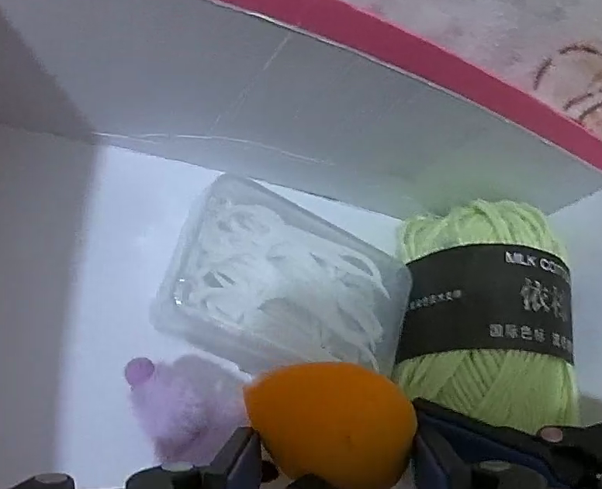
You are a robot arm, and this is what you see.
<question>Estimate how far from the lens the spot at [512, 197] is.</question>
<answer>9.6 inches.</answer>
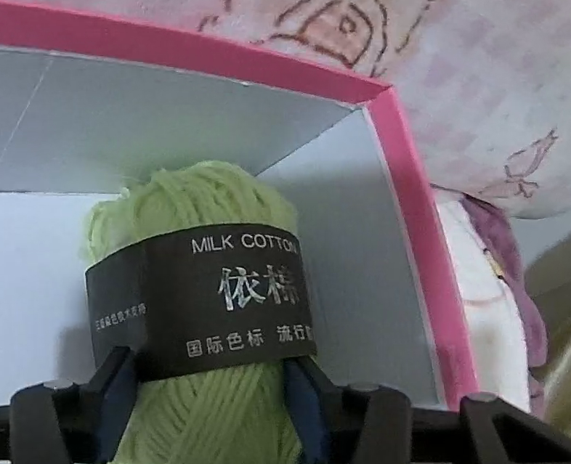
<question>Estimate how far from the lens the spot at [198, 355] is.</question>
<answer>5.4 inches.</answer>
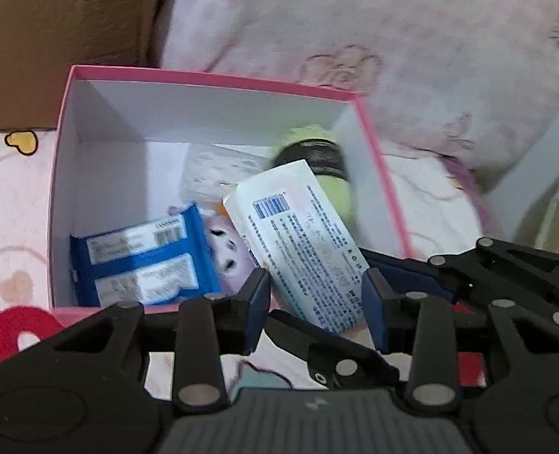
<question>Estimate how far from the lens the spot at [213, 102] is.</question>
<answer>14.7 inches.</answer>
